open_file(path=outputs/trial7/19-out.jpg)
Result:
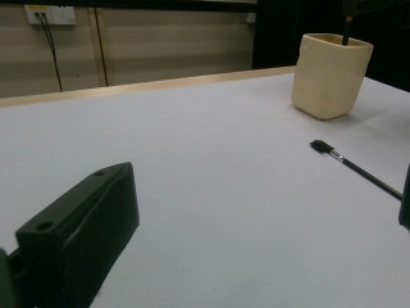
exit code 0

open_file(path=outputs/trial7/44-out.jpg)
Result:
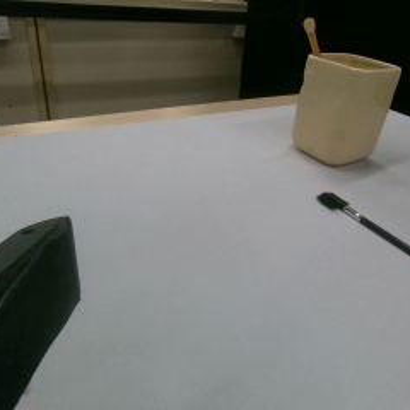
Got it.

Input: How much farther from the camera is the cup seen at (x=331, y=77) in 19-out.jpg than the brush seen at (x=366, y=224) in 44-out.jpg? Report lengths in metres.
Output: 0.057
